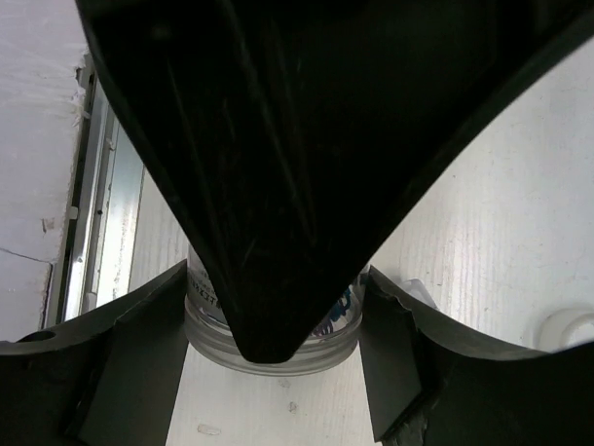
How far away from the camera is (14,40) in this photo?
0.782ft

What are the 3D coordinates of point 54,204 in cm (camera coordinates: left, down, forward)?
(14.8, -1.1, 22.8)

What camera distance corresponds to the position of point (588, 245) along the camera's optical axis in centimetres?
24.7

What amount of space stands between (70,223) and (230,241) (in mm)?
202

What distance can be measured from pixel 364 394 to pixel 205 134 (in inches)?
8.32

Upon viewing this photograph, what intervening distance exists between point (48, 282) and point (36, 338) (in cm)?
18.0

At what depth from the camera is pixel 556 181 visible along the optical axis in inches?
9.87

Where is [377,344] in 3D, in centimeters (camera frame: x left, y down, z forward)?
(-2.4, 3.6, 11.3)

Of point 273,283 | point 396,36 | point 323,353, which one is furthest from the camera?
point 323,353

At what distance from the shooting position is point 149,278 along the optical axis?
232 mm

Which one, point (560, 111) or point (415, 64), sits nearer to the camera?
point (415, 64)

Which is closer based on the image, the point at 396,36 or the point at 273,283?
the point at 396,36

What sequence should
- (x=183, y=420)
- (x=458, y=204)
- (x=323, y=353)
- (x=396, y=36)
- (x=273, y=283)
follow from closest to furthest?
(x=396, y=36)
(x=273, y=283)
(x=323, y=353)
(x=183, y=420)
(x=458, y=204)

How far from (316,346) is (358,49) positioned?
0.084m

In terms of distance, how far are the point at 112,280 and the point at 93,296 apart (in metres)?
0.015

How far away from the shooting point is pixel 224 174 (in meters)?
0.070

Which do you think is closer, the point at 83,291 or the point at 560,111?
the point at 83,291

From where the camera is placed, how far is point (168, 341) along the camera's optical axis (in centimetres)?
11.2

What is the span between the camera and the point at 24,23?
240mm

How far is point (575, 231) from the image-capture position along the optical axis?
24.8 cm

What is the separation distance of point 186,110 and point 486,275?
0.231 meters

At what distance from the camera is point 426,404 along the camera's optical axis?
7.3cm

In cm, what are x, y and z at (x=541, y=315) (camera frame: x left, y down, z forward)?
(-15.6, 5.9, 24.1)
